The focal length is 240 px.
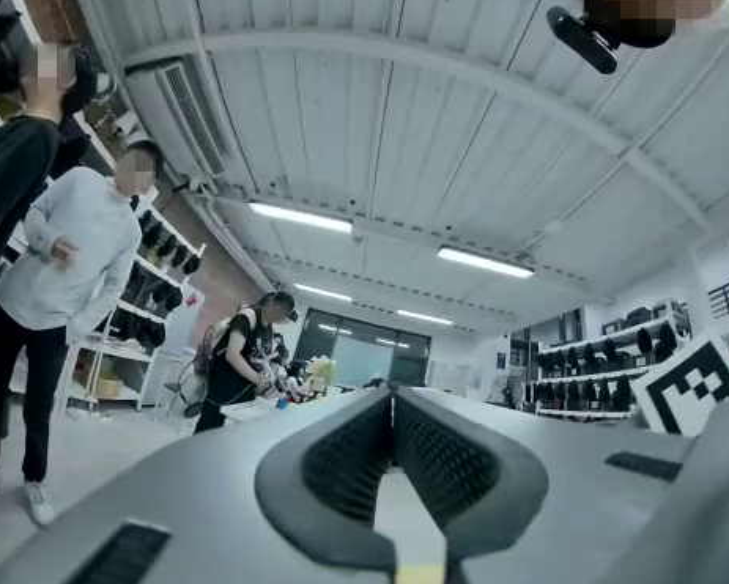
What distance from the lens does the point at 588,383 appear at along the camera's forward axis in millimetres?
1936

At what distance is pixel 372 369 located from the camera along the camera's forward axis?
5.229m

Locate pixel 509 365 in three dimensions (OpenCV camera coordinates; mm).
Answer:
(3248, 1753, 4759)

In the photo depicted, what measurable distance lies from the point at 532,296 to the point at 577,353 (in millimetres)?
1576

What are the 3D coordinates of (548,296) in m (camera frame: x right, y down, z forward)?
(3.143, 0.134, 3.399)

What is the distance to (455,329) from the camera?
5.186 metres

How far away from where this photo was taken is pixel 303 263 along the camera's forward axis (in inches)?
185.62

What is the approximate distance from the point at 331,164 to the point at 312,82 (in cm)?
83.7

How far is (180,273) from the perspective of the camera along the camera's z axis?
241.2 centimetres

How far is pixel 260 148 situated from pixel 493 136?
224.6 cm

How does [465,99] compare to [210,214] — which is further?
[210,214]

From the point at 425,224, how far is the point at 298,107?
1.828m

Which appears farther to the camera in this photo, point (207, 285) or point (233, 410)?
point (207, 285)

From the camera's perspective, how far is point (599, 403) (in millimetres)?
1787

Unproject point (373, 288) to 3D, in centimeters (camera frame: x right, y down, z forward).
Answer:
(18.1, -6.0, 466.6)

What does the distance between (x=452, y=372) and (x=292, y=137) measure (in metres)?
5.283

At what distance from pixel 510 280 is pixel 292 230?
3534mm

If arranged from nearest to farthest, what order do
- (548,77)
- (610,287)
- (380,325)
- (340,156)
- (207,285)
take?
(548,77)
(340,156)
(610,287)
(207,285)
(380,325)

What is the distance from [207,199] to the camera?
2.725 meters

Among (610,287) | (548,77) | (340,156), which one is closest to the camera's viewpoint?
(548,77)

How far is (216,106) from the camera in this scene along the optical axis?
1583mm

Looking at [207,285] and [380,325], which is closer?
[207,285]

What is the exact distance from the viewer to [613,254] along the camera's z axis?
2.074m
